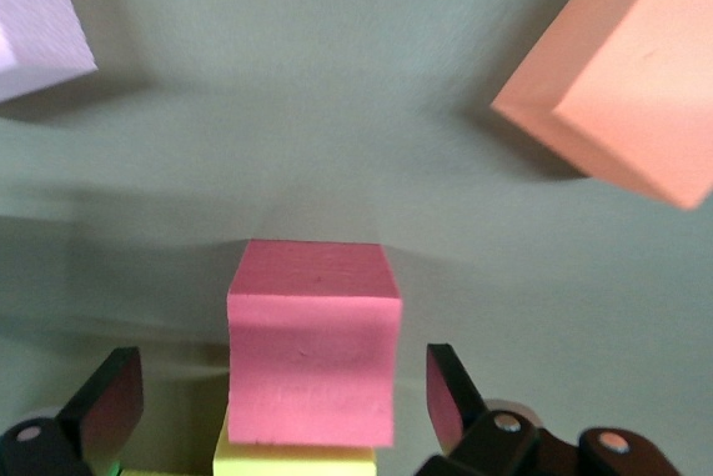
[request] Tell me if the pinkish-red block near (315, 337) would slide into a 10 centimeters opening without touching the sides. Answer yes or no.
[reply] yes
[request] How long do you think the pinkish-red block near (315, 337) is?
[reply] close to 8.1 centimeters
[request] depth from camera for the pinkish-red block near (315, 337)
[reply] Roughly 16.5 centimeters.
